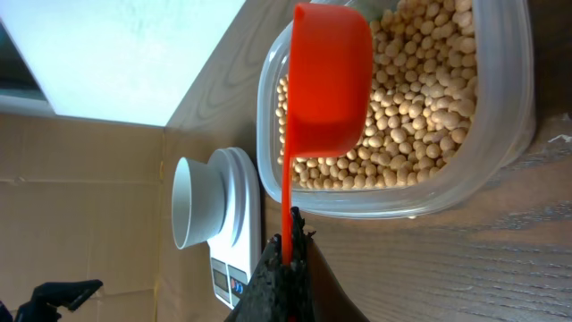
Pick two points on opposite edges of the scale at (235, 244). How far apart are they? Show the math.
Physical span: about 22.5 cm
Edges: (214, 152), (218, 298)
Span in pixels = sqrt((218 - 214)^2 + (298 - 152)^2) = 146 px
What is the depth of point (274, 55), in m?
0.205
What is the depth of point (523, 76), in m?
0.084
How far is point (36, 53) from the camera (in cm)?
61.4
